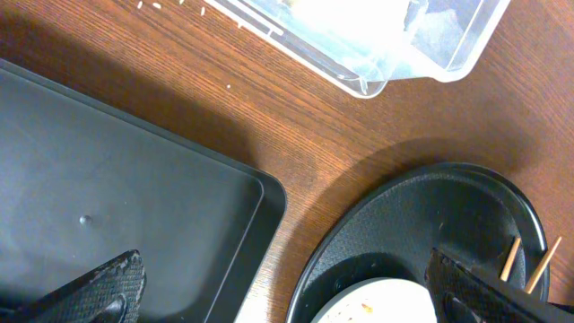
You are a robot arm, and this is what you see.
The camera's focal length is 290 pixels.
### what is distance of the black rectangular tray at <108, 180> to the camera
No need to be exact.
23 cm.

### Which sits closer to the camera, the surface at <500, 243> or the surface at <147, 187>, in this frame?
The surface at <147, 187>.

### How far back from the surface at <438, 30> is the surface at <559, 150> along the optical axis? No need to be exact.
15 cm.

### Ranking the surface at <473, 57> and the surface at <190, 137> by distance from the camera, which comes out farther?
The surface at <190, 137>.

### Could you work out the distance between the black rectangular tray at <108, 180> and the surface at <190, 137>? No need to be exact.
7 cm.

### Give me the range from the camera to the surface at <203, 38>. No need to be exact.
24 cm.

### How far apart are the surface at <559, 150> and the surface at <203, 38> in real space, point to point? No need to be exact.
47 cm.

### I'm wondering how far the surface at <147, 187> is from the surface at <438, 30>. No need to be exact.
27 cm.

